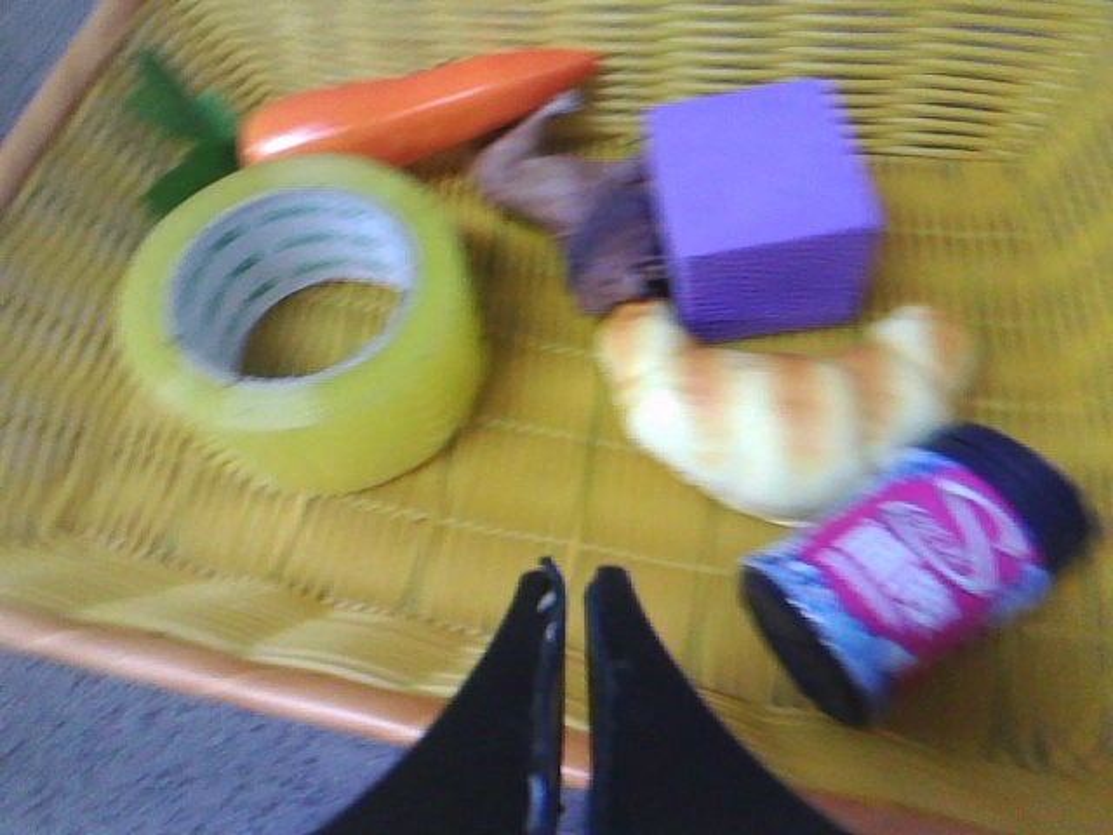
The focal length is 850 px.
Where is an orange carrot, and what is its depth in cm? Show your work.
Pixel: (388, 120)
Edge pixels: (238, 152), (579, 82)
Span in the image = √((579 − 238)² + (152 − 82)²) = 348 px
Real span ≈ 13.6 cm
Depth = focal length × real span / span in the image = 850 × 13.6 / 348 = 33.2 cm
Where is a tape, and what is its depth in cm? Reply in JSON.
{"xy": [284, 227], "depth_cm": 30.8}
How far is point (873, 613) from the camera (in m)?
0.208
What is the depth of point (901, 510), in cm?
22.1
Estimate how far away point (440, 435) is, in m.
0.289
